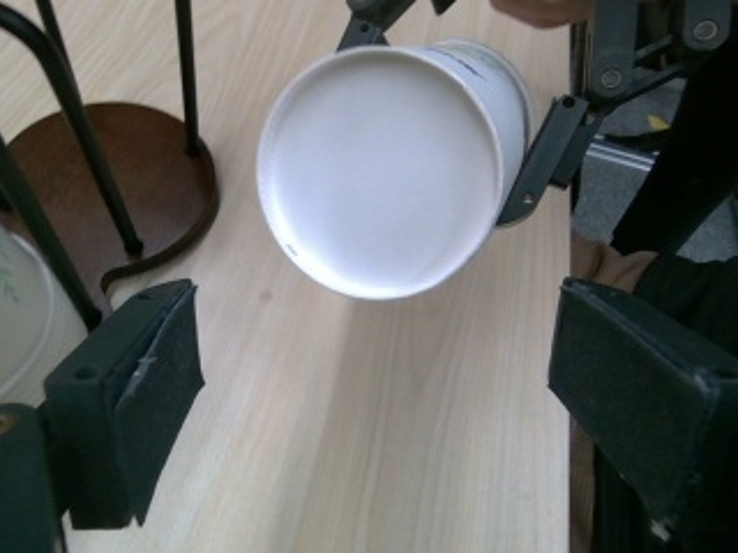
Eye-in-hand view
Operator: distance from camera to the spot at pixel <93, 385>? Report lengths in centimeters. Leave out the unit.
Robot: 6.0
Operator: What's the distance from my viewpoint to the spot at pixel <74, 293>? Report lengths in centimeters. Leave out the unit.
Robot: 17.8
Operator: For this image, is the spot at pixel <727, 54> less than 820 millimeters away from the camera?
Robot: Yes.
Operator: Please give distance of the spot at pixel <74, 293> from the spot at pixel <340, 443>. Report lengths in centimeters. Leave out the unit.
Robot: 12.0
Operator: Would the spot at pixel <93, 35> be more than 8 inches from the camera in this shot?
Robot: Yes.
